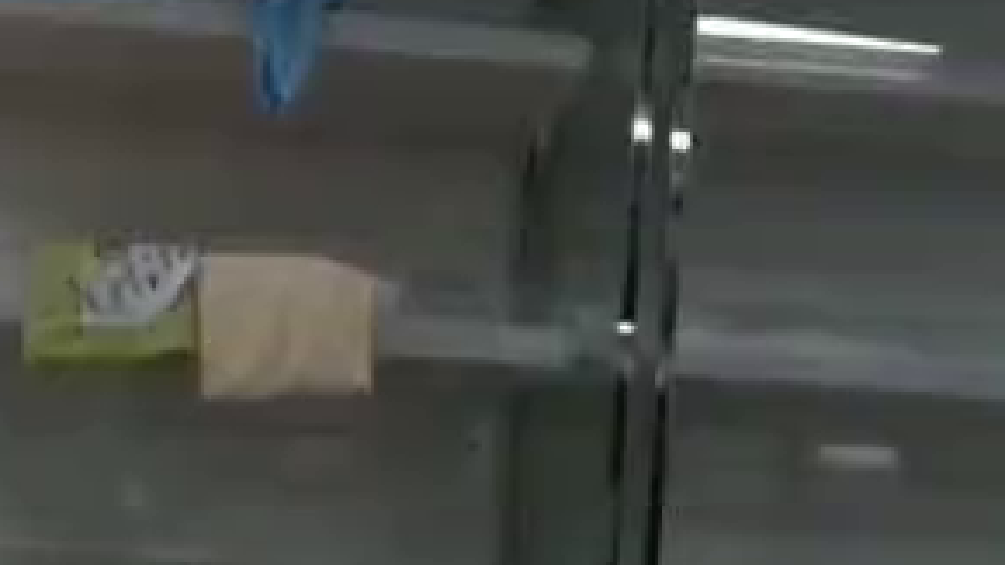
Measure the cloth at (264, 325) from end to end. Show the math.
Actual size ≈ 18.7 cm
Endpoints: (199, 325), (372, 325)
Size in pixels = 372 − 199 = 173 px
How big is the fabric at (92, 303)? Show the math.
Actual size ≈ 18.0 cm
Endpoints: (25, 303), (192, 303)
Size in pixels = 192 − 25 = 167 px
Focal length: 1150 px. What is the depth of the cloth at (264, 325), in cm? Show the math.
Depth = focal length × actual size / size in pixels = 1150 × 18.7 / 173 = 124.3 cm
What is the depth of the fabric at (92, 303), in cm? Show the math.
Depth = focal length × actual size / size in pixels = 1150 × 18.0 / 167 = 124.0 cm
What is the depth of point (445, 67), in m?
1.335
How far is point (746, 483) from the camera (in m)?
1.616
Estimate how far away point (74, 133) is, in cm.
164.5
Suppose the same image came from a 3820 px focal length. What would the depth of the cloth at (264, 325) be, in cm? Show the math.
Depth = focal length × actual size / size in pixels = 3820 × 18.7 / 173 = 412.9 cm
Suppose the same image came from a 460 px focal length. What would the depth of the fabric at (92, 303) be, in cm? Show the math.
Depth = focal length × actual size / size in pixels = 460 × 18.0 / 167 = 49.6 cm
